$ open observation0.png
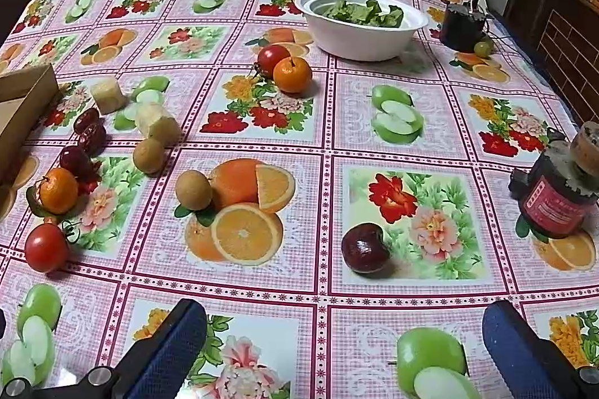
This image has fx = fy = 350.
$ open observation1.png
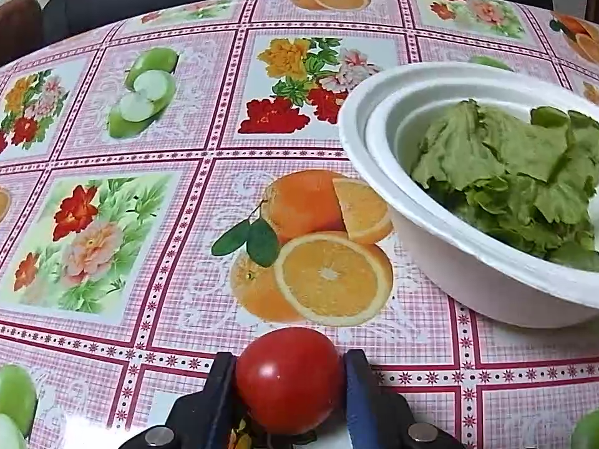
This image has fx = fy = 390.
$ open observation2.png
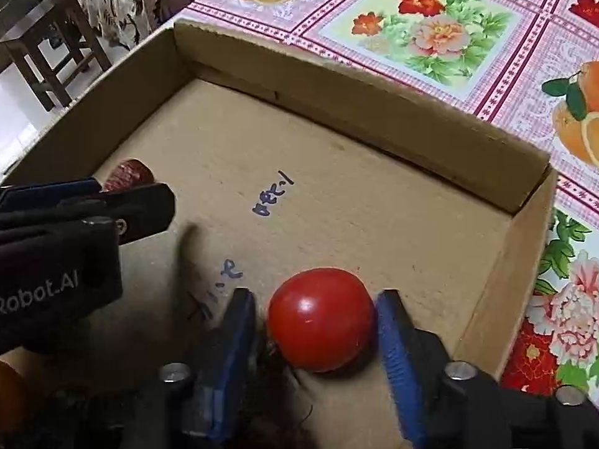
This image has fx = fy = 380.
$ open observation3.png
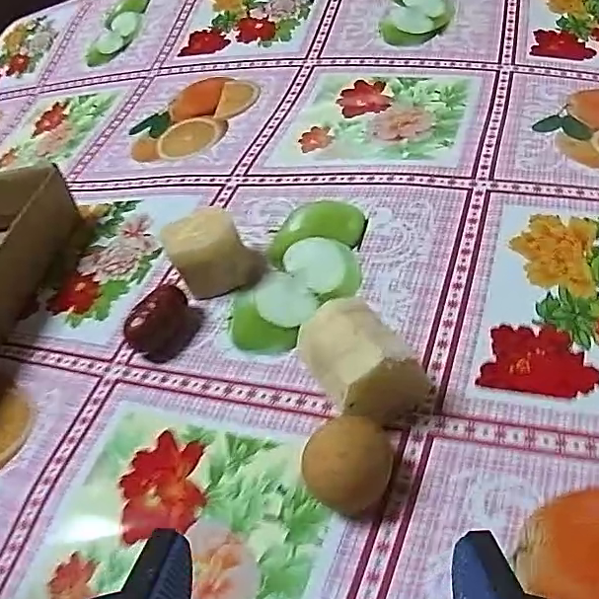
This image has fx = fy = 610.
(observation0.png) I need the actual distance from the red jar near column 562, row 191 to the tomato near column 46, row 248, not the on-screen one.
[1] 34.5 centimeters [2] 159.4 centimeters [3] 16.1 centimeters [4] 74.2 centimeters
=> 1
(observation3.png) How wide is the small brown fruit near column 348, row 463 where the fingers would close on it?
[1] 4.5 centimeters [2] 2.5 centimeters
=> 2
